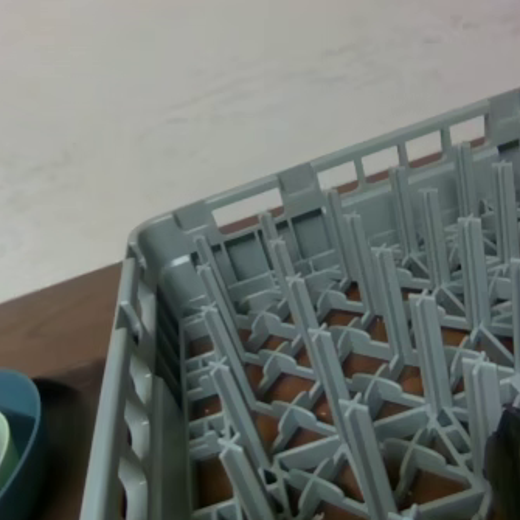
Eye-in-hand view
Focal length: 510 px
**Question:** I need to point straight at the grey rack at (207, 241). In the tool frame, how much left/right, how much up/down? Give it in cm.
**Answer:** Move 2.6cm to the left and 8.7cm down.

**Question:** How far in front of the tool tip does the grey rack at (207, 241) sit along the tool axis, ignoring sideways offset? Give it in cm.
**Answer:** 33.7cm in the pointing direction.

